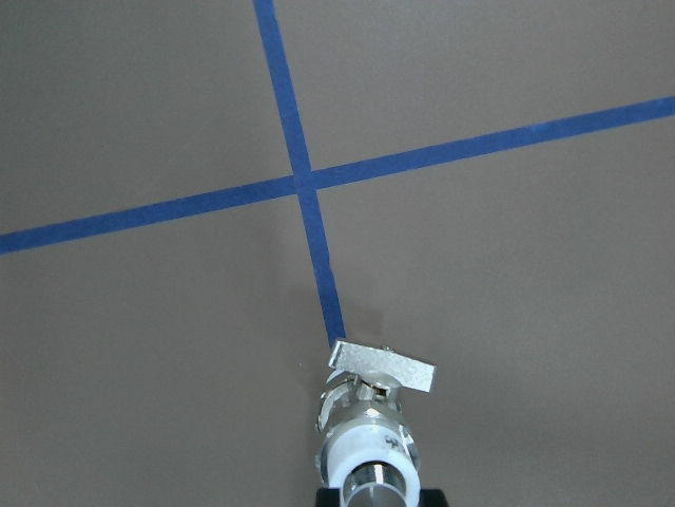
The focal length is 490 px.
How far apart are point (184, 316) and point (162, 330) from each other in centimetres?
1.4

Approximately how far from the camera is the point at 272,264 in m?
0.257

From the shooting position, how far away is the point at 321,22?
0.245m

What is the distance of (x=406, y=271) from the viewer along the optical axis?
0.849 ft

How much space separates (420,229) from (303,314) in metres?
0.077

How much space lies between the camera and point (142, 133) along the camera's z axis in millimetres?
248

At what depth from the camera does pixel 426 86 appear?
24.9 cm

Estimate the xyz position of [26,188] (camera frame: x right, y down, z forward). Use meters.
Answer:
(-0.160, -0.033, 0.250)

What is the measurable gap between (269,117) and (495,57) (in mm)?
119

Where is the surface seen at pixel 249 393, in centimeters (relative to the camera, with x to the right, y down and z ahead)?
(-4.8, 7.7, 26.4)

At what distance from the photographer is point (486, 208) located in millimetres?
256

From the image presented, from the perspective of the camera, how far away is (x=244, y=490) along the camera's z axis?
10.61 inches

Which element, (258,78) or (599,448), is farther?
(599,448)

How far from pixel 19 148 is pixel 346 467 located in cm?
22.3

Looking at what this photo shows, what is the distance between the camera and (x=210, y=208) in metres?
0.252

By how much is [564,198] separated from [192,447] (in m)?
0.241

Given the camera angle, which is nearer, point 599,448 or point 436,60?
point 436,60

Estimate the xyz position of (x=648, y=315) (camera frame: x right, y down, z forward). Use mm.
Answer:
(169, 35, 264)

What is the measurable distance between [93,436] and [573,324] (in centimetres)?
26.8

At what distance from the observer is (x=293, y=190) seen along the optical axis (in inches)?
9.95
